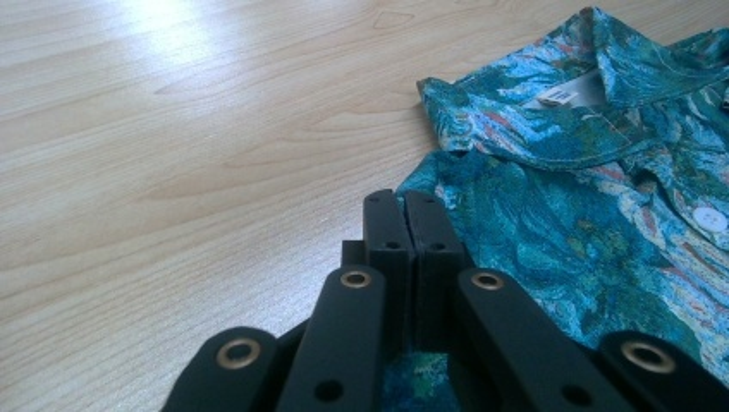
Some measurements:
<question>Depth reading at point x=128, y=369 in centimetres? Roughly is fine.</question>
<answer>In camera coordinates, point x=128, y=369 has a depth of 11 cm.</answer>
<question>In the actual world, point x=119, y=351 is how far from point x=585, y=208 in centimetres? Roughly is fine.</question>
<answer>Point x=119, y=351 and point x=585, y=208 sit about 17 cm from each other.</answer>
<question>Could you work out the distance between the shirt near x=587, y=213 and point x=373, y=151 in centimetres? Roughly is fine.</question>
<answer>distance from the shirt near x=587, y=213 to point x=373, y=151 is roughly 9 cm</answer>
<question>If I'm looking through this camera, how far away is point x=509, y=187 in centimetres? Roughly is fine.</question>
<answer>The distance between the lens and point x=509, y=187 is 15 cm.</answer>
<question>how far between point x=165, y=356 and point x=539, y=212
Use centimetres. Roughly is fine.</question>
<answer>In the real scene, point x=165, y=356 and point x=539, y=212 are separated by 14 cm, point to point.</answer>
